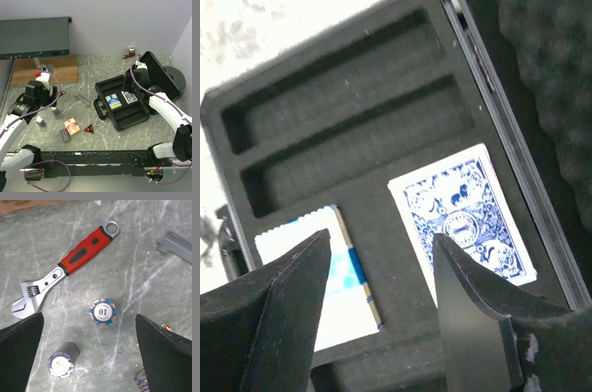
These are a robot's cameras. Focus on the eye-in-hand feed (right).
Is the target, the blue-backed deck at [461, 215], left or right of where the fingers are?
right
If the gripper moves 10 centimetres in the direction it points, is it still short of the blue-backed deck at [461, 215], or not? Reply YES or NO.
NO
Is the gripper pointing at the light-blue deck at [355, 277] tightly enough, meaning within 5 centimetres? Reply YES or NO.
NO
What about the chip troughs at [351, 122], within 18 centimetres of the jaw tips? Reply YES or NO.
YES
